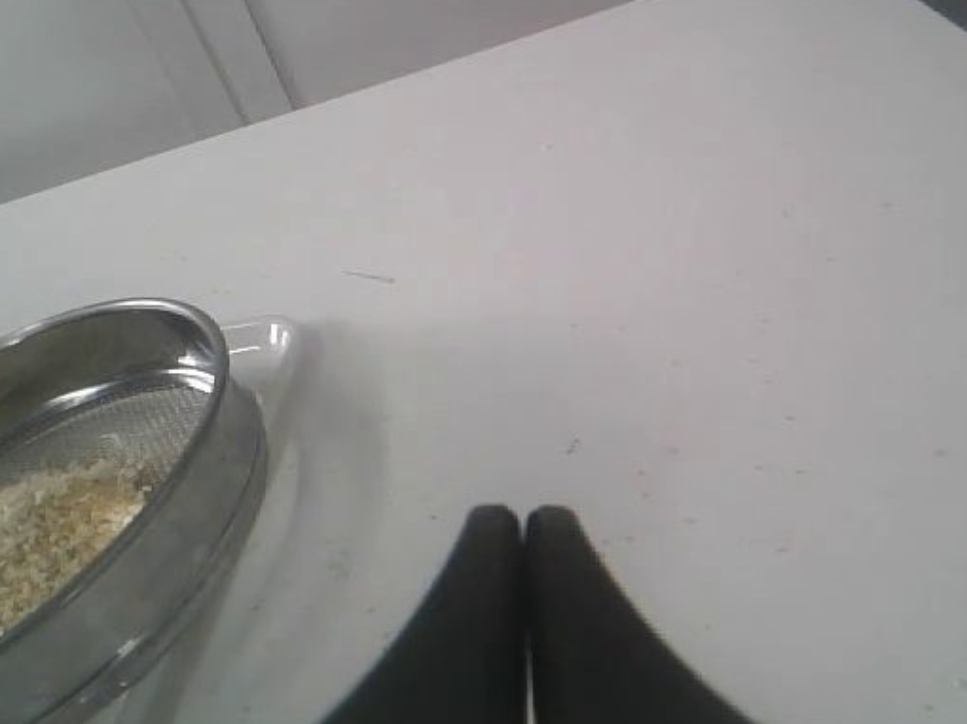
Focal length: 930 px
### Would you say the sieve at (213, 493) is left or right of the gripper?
left

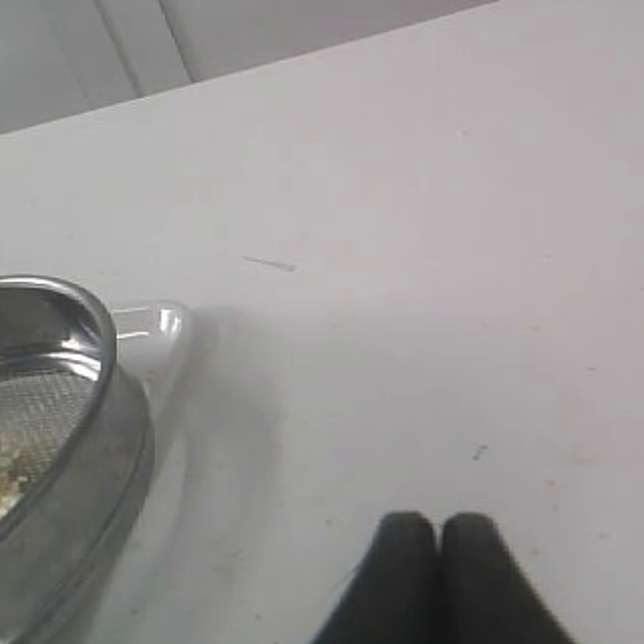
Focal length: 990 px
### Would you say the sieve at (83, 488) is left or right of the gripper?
left

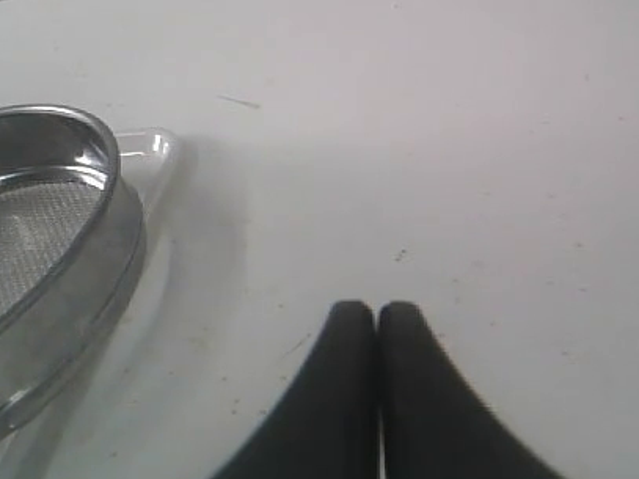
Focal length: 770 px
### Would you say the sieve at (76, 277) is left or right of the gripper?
left

